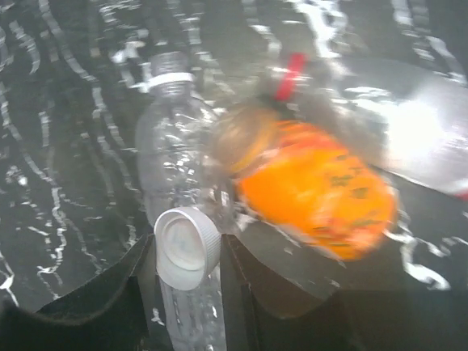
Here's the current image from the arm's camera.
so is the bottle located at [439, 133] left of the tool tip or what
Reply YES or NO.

NO.

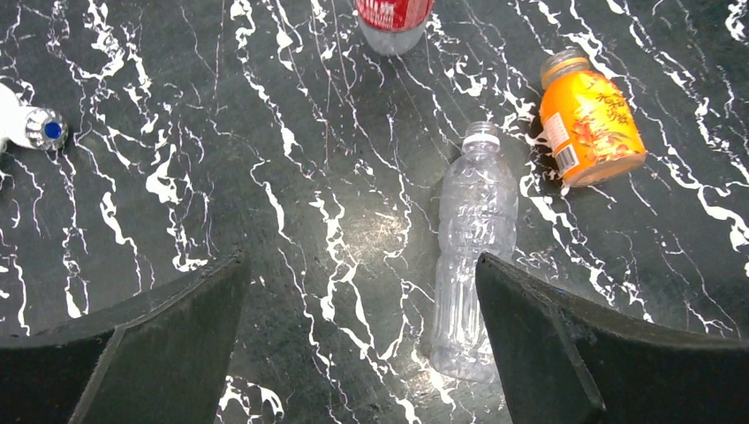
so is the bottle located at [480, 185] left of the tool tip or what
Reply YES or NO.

NO.

